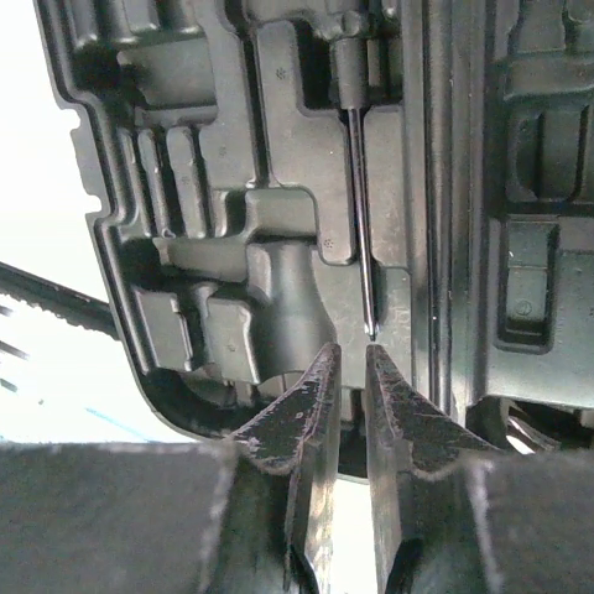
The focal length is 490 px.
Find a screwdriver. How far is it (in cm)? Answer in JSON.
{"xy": [349, 50], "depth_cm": 14.5}
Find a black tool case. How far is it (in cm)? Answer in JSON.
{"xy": [209, 139], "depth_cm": 17.4}
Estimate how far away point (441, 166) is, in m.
0.15
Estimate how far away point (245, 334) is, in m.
0.20
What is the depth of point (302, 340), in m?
0.20
